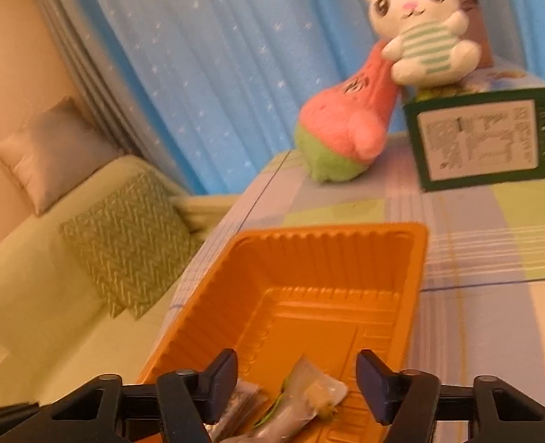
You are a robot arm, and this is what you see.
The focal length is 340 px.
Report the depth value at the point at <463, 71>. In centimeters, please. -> It's roughly 36 centimeters from the lens.
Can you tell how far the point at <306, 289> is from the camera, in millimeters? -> It's 380 millimeters away.
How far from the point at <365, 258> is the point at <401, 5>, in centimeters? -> Roughly 33 centimeters in a straight line.
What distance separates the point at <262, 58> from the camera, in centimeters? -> The camera is 88 centimeters from the point at <262, 58>.
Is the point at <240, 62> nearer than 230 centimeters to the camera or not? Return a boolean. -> True
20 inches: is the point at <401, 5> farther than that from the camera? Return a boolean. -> False
